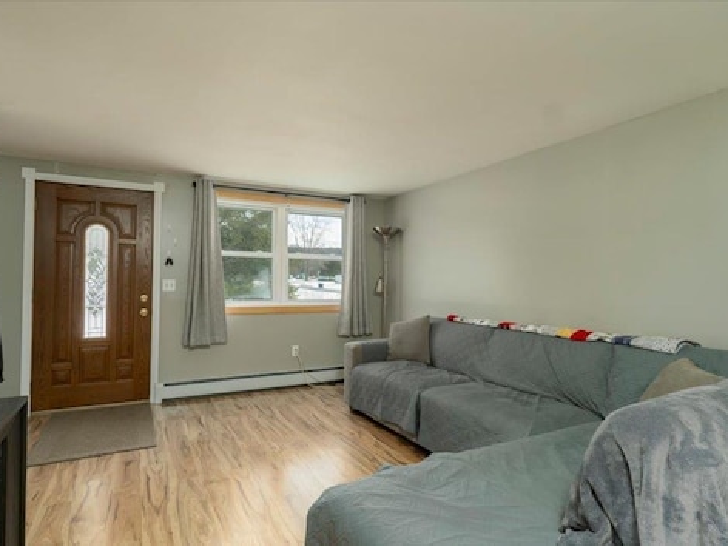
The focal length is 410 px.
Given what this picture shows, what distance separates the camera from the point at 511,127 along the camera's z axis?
8.92 ft

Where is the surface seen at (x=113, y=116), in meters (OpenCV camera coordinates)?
(-1.58, -0.99, 2.62)

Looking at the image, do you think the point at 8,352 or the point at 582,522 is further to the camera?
the point at 8,352

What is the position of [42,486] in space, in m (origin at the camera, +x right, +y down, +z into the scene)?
(-1.86, 1.24, 2.41)

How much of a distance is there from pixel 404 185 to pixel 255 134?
6.48ft

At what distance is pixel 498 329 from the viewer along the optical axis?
3.23m

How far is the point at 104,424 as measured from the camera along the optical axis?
340 centimetres

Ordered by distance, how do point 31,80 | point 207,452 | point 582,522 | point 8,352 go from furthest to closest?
point 8,352 > point 207,452 > point 31,80 > point 582,522

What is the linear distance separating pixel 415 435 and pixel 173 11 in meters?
2.73

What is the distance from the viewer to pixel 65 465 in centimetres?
270

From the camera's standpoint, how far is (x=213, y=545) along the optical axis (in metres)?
1.90

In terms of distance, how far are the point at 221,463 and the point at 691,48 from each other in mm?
3399

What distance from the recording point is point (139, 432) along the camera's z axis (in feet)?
10.7

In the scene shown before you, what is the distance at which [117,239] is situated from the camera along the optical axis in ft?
12.7

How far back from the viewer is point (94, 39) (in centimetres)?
180

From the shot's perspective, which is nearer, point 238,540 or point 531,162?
point 238,540

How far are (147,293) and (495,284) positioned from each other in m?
3.26

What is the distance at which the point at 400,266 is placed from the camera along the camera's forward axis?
4902 millimetres

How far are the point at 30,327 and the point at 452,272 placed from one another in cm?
379

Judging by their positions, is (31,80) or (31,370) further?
(31,370)

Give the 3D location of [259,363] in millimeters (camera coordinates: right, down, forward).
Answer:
(-1123, 976, 4473)

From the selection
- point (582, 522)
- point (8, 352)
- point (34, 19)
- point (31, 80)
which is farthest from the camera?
point (8, 352)

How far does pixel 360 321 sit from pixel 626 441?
13.0ft
